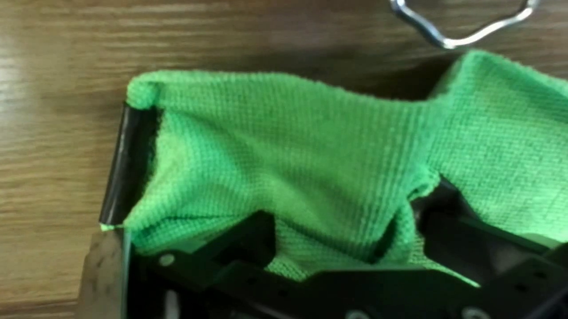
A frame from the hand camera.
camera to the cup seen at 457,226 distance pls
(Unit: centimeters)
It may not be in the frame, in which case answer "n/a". n/a
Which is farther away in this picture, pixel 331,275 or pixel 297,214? pixel 297,214
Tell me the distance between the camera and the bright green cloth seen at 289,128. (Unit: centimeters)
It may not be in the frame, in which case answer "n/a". Roughly 11.1 centimeters.
